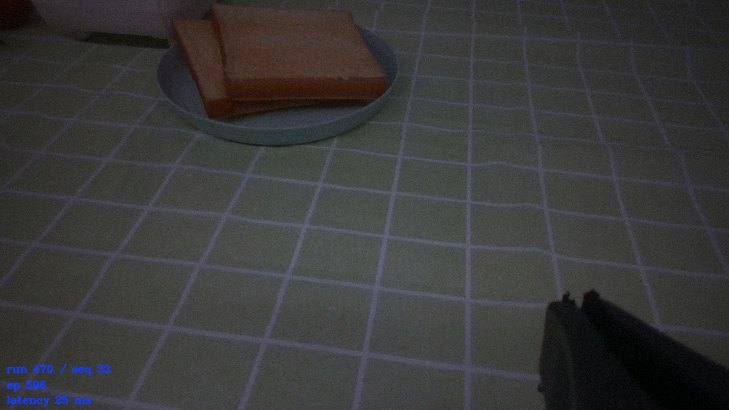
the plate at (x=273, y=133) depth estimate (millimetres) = 352
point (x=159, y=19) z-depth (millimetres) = 427
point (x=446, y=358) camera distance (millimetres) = 242
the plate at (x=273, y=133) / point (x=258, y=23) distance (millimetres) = 112
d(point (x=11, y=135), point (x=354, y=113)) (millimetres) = 244
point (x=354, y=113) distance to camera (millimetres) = 360
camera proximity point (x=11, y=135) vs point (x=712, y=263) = point (x=712, y=263)
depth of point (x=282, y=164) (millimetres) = 348
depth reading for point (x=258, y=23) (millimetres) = 407
